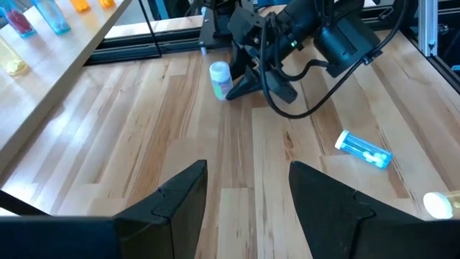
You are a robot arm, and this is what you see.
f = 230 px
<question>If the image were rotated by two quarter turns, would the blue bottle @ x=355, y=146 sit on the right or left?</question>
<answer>left</answer>
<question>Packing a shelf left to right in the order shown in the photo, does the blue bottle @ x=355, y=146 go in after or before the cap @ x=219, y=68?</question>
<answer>after</answer>
